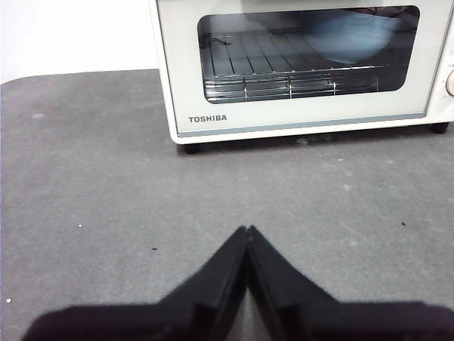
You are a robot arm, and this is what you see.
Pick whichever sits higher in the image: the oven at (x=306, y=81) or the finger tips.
the oven at (x=306, y=81)
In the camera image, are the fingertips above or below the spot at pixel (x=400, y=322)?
above
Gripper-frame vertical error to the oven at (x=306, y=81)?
up: 3.0 cm
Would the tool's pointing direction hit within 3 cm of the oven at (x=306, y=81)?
no
